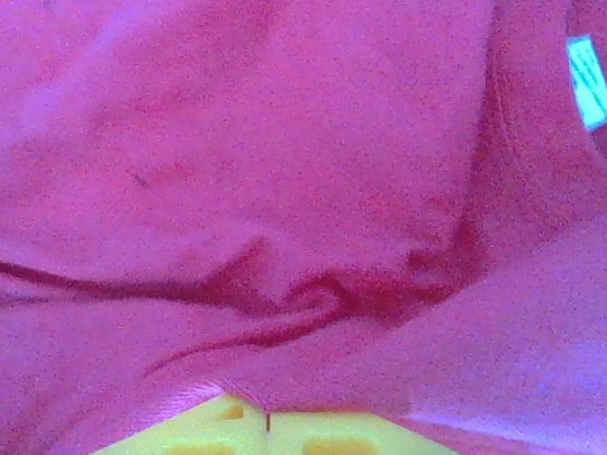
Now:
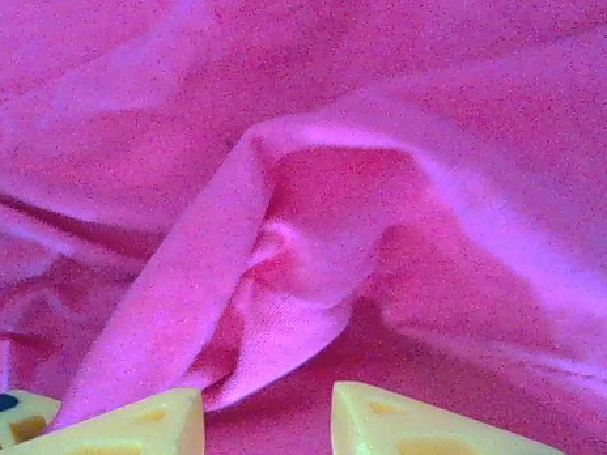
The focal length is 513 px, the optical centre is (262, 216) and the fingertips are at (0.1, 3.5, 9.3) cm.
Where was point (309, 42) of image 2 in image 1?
[211, 82]
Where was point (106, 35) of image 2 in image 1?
[23, 77]
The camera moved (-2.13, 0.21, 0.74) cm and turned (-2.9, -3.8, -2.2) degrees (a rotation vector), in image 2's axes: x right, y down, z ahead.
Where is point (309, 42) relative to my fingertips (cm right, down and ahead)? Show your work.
Same point in image 1: (211, 82)
Lens distortion: small
Without the rotation = (211, 82) rotated by (2.9, 3.8, 2.2) degrees = (250, 53)
Disparity in x = 250 - 309 = -59 px
Pixels from centre = 250 - 262 = -12 px
Depth = (focal length * move right - pixels from centre * move ahead) / disparity = (513 * (-2.13) - (-12) * 0.74) / (-59) = (-1092.69 - (-8.88)) / (-59) = -1083.81 / (-59) = 18.4 cm
Right of the camera = (x - centre x) * depth / focal length = (309 - 262) * 18.4 / 513 = 1.7 cm
Down from the camera = (y - centre y) * depth / focal length = (42 - 216) * 18.4 / 513 = -6.2 cm
Offset = (right, down, depth) - fingertips = (1.7, -6.2, 18.4) - (0.1, 3.5, 9.3) = (1.6, -9.7, 9.1) cm
If I closed now, would that point be between the fingertips? no
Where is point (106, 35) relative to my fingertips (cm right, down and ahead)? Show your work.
Same point in image 1: (23, 77)
Lens distortion: small
Without the rotation = (23, 77) rotated by (2.9, 3.8, 2.2) degrees = (66, 45)
Disparity in x = 66 - 106 = -40 px
Pixels from centre = 66 - 262 = -196 px
Depth = (focal length * move right - pixels from centre * move ahead) / disparity = (513 * (-2.13) - (-196) * 0.74) / (-40) = (-1092.69 - (-145.04)) / (-40) = -947.65 / (-40) = 23.7 cm
Right of the camera = (x - centre x) * depth / focal length = (106 - 262) * 23.7 / 513 = -7.2 cm
Down from the camera = (y - centre y) * depth / focal length = (35 - 216) * 23.7 / 513 = -8.4 cm
Offset = (right, down, depth) - fingertips = (-7.2, -8.4, 23.7) - (0.1, 3.5, 9.3) = (-7.3, -11.9, 14.4) cm
If I closed now, would that point be between the fingertips? no
